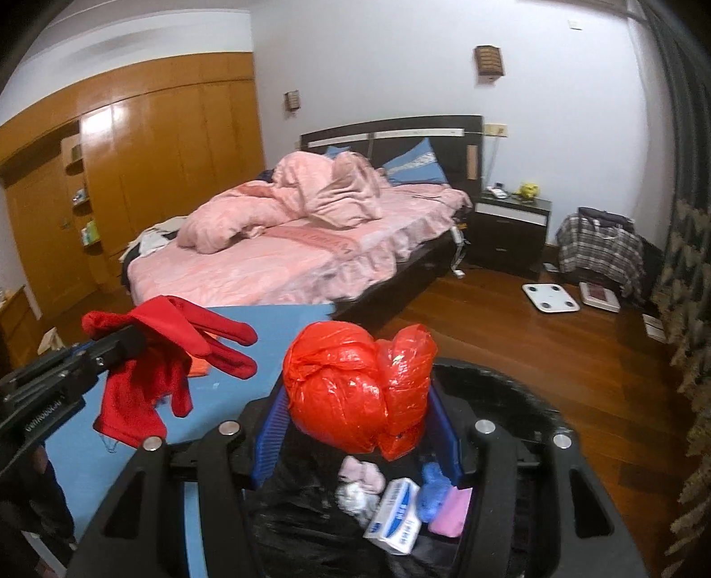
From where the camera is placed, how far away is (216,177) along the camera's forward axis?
295.1 centimetres

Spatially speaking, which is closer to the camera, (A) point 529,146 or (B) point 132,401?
(B) point 132,401

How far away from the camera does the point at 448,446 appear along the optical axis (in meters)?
0.069

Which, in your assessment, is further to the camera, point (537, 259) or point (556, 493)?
point (537, 259)

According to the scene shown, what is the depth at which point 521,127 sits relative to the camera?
140.6cm

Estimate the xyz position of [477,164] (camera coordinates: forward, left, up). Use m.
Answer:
(1.705, -0.868, 0.910)

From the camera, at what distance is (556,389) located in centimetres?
79.6

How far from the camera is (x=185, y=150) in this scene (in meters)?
2.498

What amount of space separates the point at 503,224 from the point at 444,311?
707mm

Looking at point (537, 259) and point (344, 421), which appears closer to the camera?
point (344, 421)

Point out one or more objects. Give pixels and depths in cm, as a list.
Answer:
- wooden wardrobe (155,145): 216.8 cm
- blue counter (266,329): 47.0 cm
- crumpled red plastic bag (356,388): 9.1 cm
- wooden floor (490,324): 120.0 cm
- red glove (155,356): 15.2 cm
- dark nightstand (509,226): 146.4 cm

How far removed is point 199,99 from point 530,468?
12.593 feet

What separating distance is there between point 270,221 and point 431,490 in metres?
1.242

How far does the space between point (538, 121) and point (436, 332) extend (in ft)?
5.284

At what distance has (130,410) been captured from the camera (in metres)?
0.122

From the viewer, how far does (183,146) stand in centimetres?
245.2

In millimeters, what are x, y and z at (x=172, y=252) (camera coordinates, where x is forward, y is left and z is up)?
(1208, 953, 201)

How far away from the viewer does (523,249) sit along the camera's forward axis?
1.460 m
